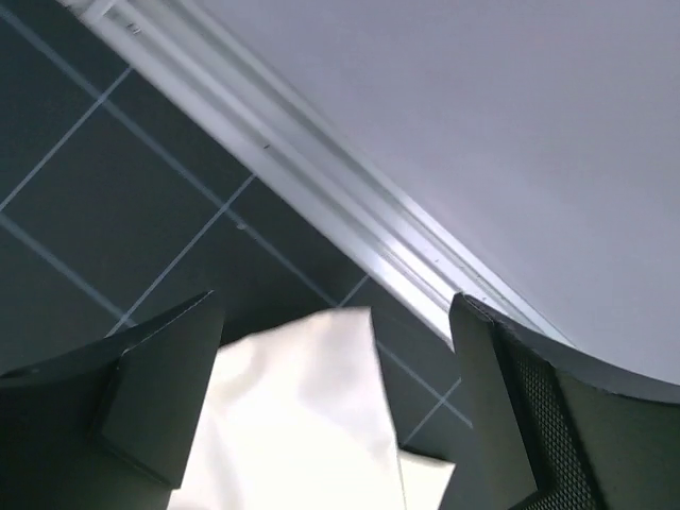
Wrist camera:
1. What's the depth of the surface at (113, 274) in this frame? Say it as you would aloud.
eleven inches
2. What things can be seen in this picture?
There is a white cloth, a silvery metal rail, a plain pale panel, dark floor tiles and two dark gripper fingers.
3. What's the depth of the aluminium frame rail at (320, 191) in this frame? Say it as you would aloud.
twelve inches
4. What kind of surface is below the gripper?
It is a dark tiled floor with lighter grout lines.
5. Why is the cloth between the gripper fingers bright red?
It isn't red; the cloth is white.
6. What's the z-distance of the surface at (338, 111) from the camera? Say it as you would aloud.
eleven inches
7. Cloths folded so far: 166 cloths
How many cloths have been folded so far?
166 cloths
